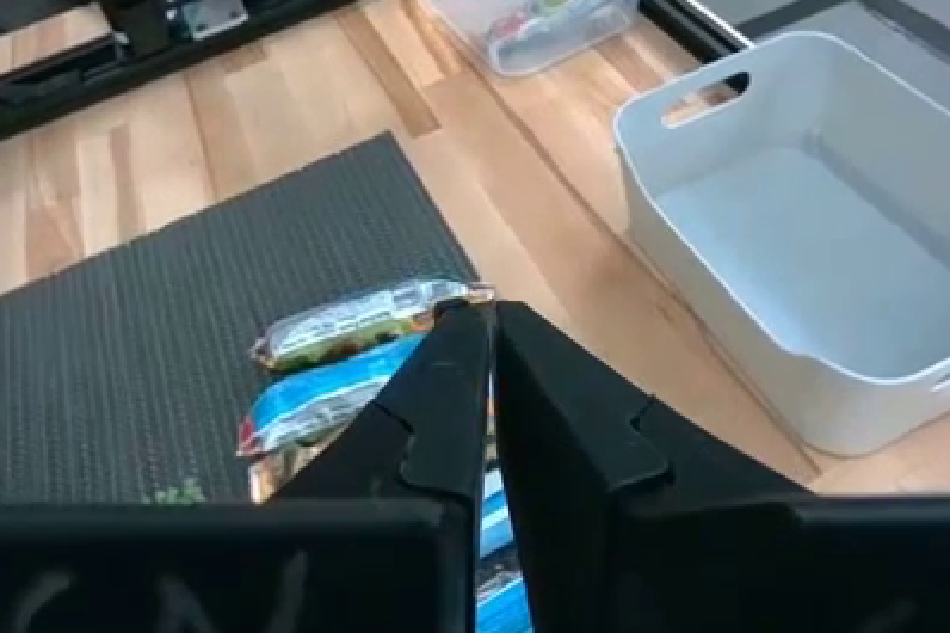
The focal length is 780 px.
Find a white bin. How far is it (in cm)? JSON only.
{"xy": [886, 261], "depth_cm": 40.9}
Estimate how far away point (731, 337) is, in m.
0.376
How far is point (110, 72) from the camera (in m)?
0.663
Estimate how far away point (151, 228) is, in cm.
54.5
